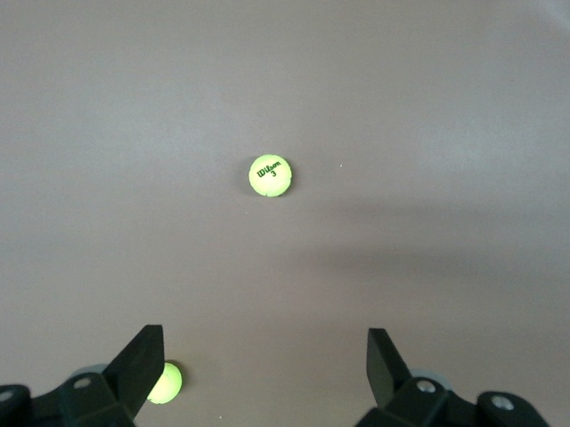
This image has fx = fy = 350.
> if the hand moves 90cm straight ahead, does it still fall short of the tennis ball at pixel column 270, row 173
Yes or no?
no
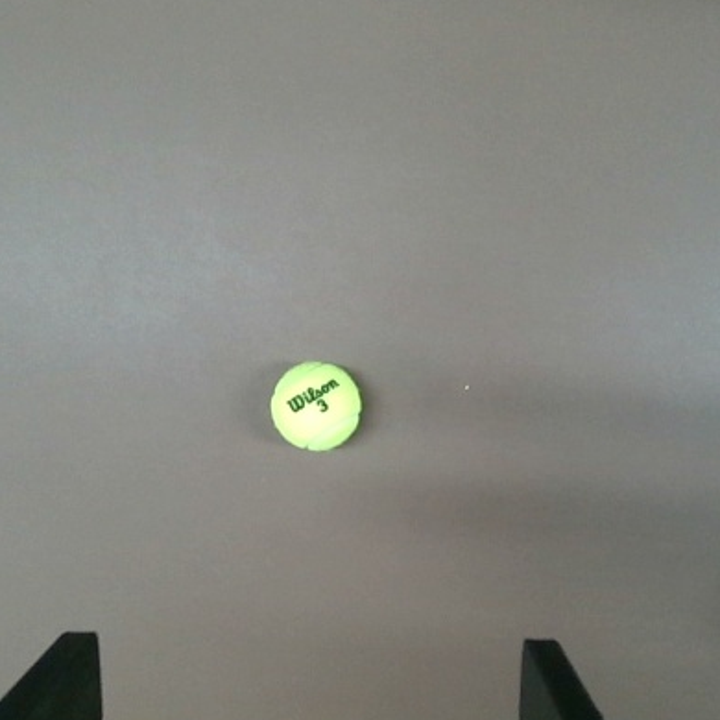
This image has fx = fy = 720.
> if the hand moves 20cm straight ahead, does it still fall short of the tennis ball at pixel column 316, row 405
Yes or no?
yes
